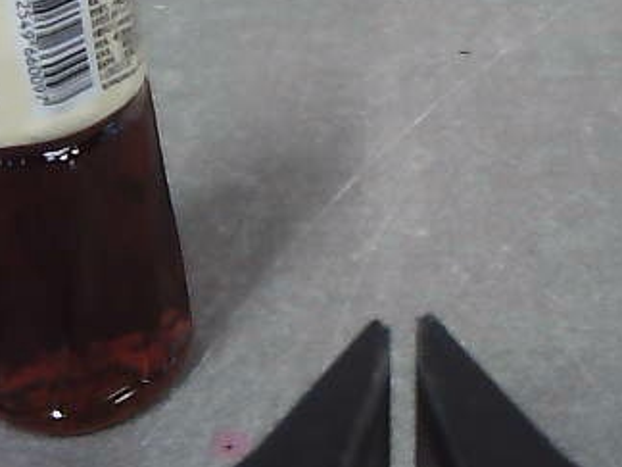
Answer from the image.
**Question:** What is the distance between the camera and the surface at (292, 456) in mm?
**Answer:** 87 mm

**Question:** How far away from the viewer does the surface at (430, 93) sit in mm?
**Answer:** 404 mm

**Question:** What's the depth of the surface at (546, 419) in this frame in mm?
**Answer:** 258 mm

